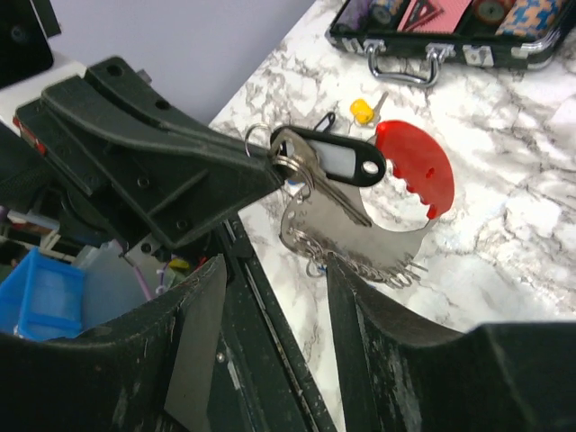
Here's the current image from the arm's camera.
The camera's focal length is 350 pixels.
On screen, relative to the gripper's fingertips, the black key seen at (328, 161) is higher.
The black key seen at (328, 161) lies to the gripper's right.
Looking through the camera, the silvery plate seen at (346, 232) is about 16.2cm away.
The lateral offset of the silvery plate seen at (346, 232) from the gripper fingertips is 3.2cm to the right.
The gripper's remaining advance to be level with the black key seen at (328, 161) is 2.4cm.
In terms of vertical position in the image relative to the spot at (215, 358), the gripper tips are further up.
